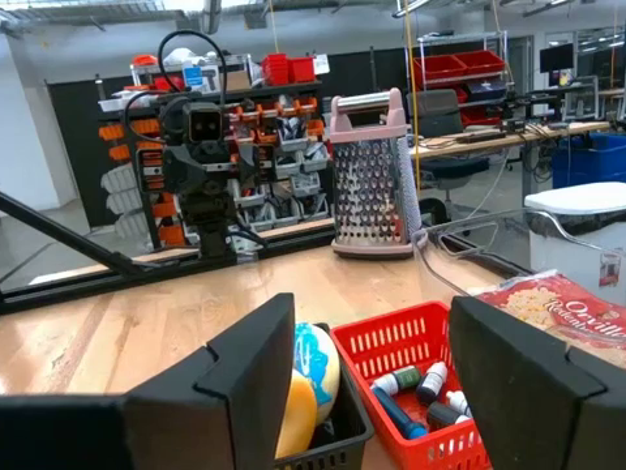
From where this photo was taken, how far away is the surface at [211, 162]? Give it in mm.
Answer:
~591 mm
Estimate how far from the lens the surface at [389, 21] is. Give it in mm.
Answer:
~5156 mm
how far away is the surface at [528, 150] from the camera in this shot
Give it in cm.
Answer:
~292.7 cm
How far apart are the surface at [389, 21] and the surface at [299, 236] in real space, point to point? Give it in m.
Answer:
~5.167 m
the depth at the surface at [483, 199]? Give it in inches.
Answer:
~135.1 in
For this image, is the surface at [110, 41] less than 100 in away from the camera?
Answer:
nope
